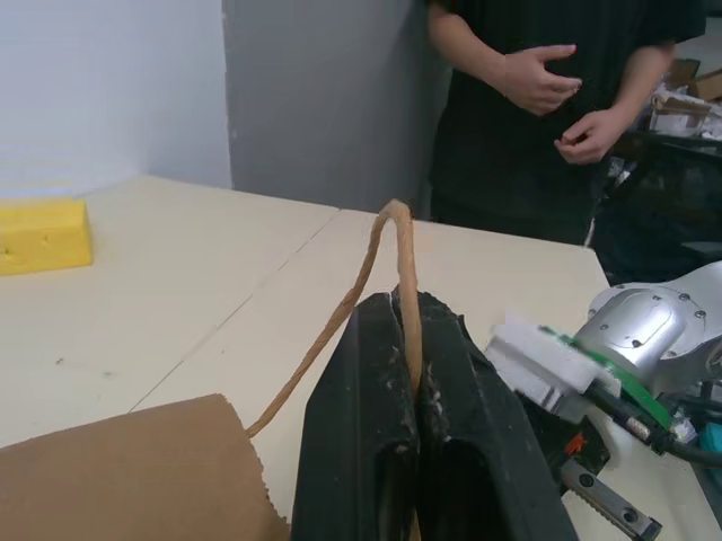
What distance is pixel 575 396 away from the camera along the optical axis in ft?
0.62

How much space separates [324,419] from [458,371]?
20 millimetres

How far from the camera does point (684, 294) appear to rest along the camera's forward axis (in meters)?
0.23

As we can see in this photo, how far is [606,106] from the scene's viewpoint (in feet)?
2.61

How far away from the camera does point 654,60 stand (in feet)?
2.53

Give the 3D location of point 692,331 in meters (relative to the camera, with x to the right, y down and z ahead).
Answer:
(0.165, 0.030, 0.220)

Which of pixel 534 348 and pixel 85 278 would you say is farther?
pixel 85 278

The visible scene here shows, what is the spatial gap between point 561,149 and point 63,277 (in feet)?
2.49

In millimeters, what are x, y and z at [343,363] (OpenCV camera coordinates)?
(-3, 14, 69)

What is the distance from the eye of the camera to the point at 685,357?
0.21m

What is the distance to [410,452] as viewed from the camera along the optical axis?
0.06m

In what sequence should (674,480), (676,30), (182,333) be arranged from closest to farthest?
(674,480), (182,333), (676,30)

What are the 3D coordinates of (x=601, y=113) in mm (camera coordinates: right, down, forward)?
(415, -273, 761)

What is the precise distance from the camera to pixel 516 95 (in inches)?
29.81

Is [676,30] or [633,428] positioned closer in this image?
[633,428]

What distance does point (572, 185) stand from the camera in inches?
33.29

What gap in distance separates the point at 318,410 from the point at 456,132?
0.88 meters

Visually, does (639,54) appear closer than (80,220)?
No

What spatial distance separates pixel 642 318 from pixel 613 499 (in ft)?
0.29

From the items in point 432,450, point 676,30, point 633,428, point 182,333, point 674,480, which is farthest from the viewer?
point 676,30

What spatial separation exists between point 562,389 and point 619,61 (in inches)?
31.98

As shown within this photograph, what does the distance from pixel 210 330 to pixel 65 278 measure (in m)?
0.20

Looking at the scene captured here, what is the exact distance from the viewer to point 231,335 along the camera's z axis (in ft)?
1.36
